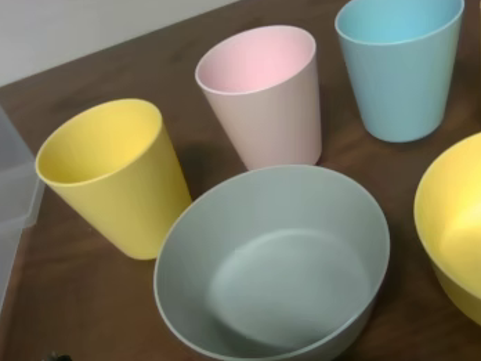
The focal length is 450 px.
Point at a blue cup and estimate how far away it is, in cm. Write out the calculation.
Location: (398, 20)
Edges: (346, 63), (454, 63)
Apparent span = 454 − 346 = 108 px
Physical span ≈ 6.5 cm
Depth = focal length × physical span / apparent span = 450 × 6.5 / 108 = 27.1 cm
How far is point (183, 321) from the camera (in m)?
0.220
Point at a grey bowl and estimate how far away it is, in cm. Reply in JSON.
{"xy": [272, 263], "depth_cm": 27.3}
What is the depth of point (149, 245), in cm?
28.6
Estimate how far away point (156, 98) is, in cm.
43.8
